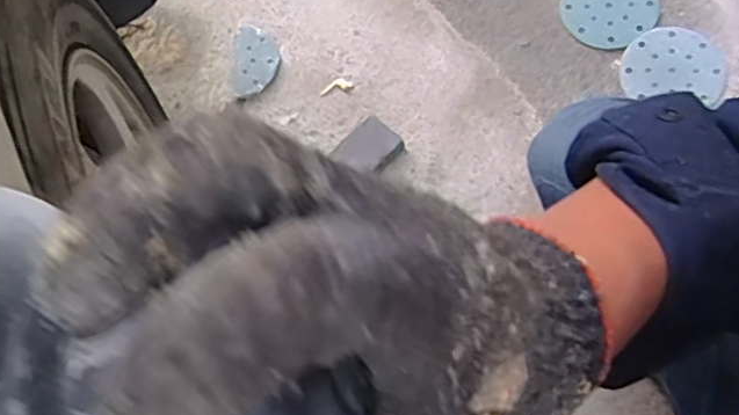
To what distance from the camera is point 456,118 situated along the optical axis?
1.032 meters

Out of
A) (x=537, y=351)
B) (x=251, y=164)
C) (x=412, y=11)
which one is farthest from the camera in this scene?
(x=412, y=11)

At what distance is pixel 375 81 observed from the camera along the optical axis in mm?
1065

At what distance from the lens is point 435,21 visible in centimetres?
109.9

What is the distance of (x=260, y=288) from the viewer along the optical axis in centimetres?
10.9

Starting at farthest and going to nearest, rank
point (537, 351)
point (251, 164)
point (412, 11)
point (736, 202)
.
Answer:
point (412, 11)
point (736, 202)
point (537, 351)
point (251, 164)

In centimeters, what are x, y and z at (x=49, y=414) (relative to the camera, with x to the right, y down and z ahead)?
(-6.1, 4.0, 12.7)

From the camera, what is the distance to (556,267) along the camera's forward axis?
0.195m

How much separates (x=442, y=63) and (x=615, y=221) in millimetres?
870

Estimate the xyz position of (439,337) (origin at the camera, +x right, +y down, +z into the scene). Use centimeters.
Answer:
(1.6, 2.9, 14.6)

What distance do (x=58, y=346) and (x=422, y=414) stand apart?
81 millimetres

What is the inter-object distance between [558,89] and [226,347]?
99.6cm

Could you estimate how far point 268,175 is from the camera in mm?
142

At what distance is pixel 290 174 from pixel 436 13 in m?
1.024

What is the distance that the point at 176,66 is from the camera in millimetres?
1084

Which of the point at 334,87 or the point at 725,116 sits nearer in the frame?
the point at 725,116

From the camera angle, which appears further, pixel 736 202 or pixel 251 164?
pixel 736 202

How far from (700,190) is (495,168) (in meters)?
0.743

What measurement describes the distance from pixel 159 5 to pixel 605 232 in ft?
3.575

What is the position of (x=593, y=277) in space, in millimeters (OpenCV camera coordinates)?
(70, 22, 203)

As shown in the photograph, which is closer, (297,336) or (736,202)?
(297,336)

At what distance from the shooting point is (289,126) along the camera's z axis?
40.19 inches

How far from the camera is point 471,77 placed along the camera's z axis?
1062 mm
